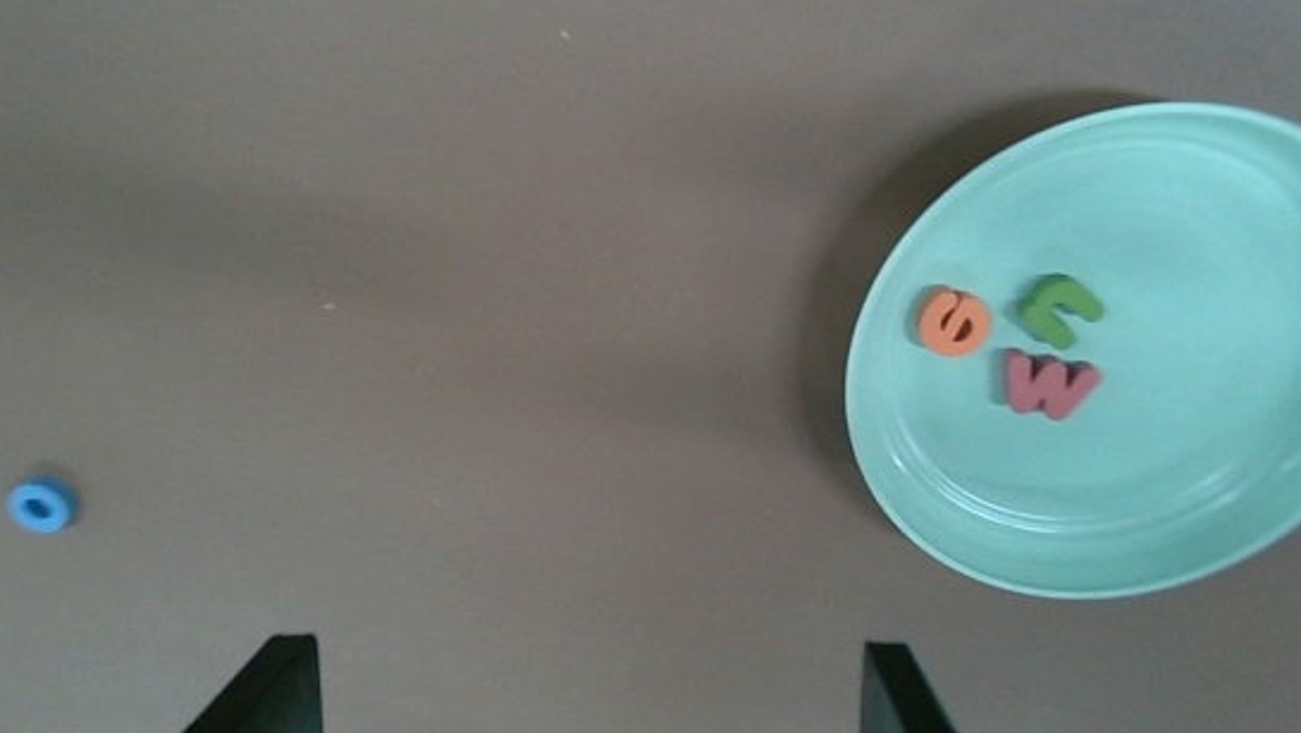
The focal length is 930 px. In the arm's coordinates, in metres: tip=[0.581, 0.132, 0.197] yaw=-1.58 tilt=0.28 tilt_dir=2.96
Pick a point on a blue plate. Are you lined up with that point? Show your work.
Blue plate: at (1244, 256)
Spot straight below the gripper: (651, 279)
Error right in the image ≈ 0.217 m
Error up in the image ≈ 0.012 m
Image right, in the arm's axes = (cos(yaw), sin(yaw)) = (cos(-1.58), sin(-1.58)) = (-0.009, -1.000)
Image up, in the arm's axes = (-sin(yaw), cos(yaw)) = (1.000, -0.009)
Move = error right × image right + error up × image up = 0.217 × (-0.009, -1.000) + 0.012 × (1.000, -0.009) = (0.010, -0.217) m
Goal = tip + move = (0.581, 0.132) + (0.010, -0.217) = (0.591, -0.085) m
Distance to move = √(0.010² + (-0.217)²) = 0.217 m
Lined up (within 0.02 m)? 0.217 ≥ 0.02, so no
